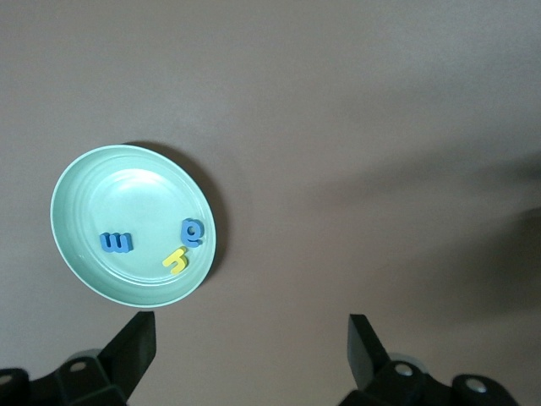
**which way in the cam pic up or down so the jaws face the green plate at (128,190)
A. down B. up**
B. up

**Lateral offset, tool tip to the green plate at (128,190)?
A. 16.1 cm to the left B. 16.1 cm to the right**
A. 16.1 cm to the left

**What's the approach-axis offset to the green plate at (128,190) from the fingertips?
A. 8.6 cm B. 36.8 cm C. 13.9 cm D. 22.7 cm**
D. 22.7 cm

